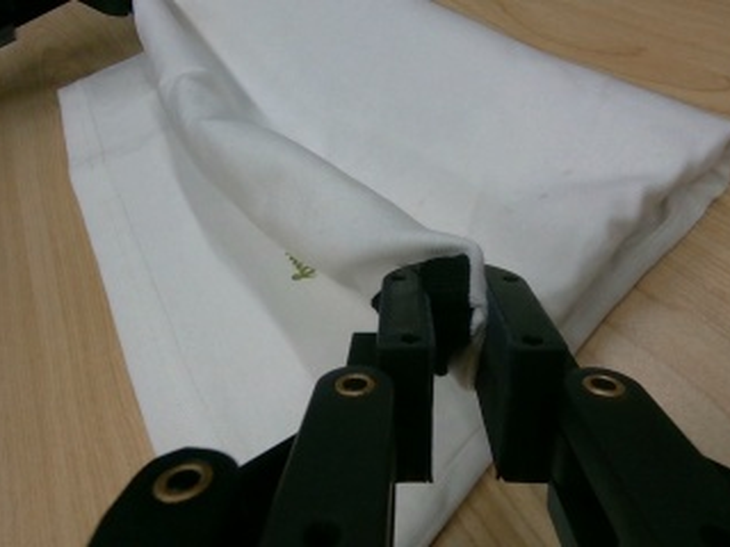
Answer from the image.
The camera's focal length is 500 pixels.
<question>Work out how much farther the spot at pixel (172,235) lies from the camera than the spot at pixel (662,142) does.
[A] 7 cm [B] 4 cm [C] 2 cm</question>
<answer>A</answer>
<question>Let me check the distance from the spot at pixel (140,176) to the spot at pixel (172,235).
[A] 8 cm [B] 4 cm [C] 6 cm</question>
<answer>C</answer>
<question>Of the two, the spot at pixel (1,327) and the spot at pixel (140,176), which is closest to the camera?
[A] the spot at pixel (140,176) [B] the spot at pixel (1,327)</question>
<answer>B</answer>
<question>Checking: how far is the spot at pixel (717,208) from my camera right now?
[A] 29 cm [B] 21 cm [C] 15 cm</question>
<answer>C</answer>
